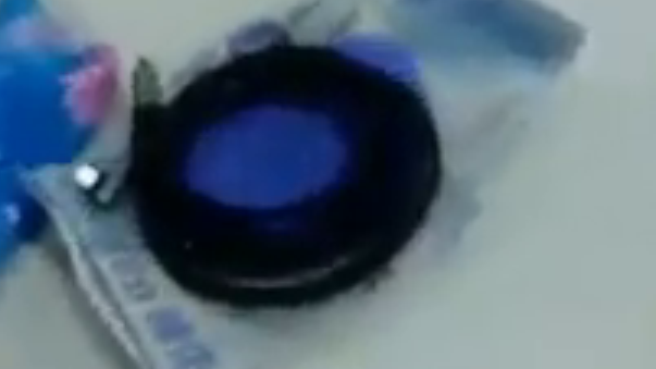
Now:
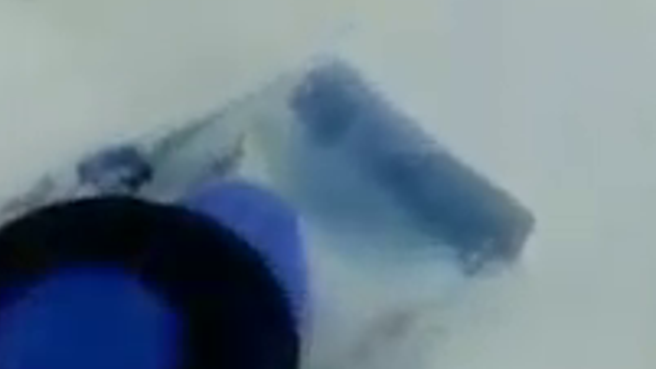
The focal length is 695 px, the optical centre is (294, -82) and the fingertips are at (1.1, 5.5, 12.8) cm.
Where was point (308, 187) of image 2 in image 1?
[415, 31]
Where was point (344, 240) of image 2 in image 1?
[449, 62]
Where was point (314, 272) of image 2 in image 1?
[432, 88]
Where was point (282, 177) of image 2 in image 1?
[394, 27]
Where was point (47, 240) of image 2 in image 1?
[226, 88]
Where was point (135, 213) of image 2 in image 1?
[294, 59]
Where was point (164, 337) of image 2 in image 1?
[335, 145]
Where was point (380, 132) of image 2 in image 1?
out of view
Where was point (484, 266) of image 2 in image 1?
[557, 67]
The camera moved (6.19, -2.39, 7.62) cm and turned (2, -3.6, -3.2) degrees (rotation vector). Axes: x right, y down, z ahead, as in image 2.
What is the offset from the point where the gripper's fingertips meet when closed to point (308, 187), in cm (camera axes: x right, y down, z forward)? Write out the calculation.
In image 1: (415, 31)
Lens distortion: significant, but it mostly cancels in the depth
Corrected for the turn = (415, 31) rotated by (-2, 3.6, 3.2) degrees = (454, 66)
Disparity in x = 454 - 308 = 146 px
Pixels from centre = 454 - 294 = 160 px
Depth = (focal length * move right - pixels from centre * move ahead) / disparity = (695 * 6.19 - 160 * 7.62) / 146 = (4302.05 - 1219.2) / 146 = 3082.85 / 146 = 21.1 cm
Right of the camera: about 0.5 cm
Down from the camera: about 8.6 cm
Offset = (right, down, depth) - fingertips = (0.5, 8.6, 21.1) - (1.1, 5.5, 12.8) = (-0.6, 3.1, 8.3) cm
Between the fingers? no
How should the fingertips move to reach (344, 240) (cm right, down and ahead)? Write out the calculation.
In image 1: (449, 62)
Lens distortion: significant, but it mostly cancels in the depth
Corrected for the turn = (449, 62) rotated by (-2, 3.6, 3.2) degrees = (488, 100)
Disparity in x = 488 - 344 = 144 px
Pixels from centre = 488 - 294 = 194 px
Depth = (focal length * move right - pixels from centre * move ahead) / disparity = (695 * 6.19 - 194 * 7.62) / 144 = (4302.05 - 1478.28) / 144 = 2823.77 / 144 = 19.6 cm
Right of the camera: about 1.5 cm
Down from the camera: about 9.8 cm
Offset = (right, down, depth) - fingertips = (1.5, 9.8, 19.6) - (1.1, 5.5, 12.8) = (0.4, 4.3, 6.8) cm
Between the fingers? no
